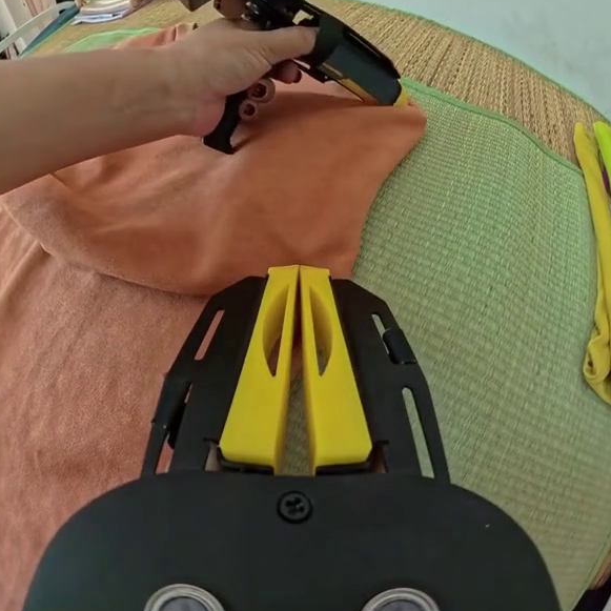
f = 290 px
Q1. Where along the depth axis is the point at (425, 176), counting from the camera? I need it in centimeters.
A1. ~26.8 centimeters.

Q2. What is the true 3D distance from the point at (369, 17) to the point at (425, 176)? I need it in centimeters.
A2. ~45.8 centimeters.

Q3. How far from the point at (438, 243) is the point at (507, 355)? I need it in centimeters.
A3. ~11.2 centimeters.

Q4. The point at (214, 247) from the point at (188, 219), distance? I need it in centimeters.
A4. ~3.9 centimeters.

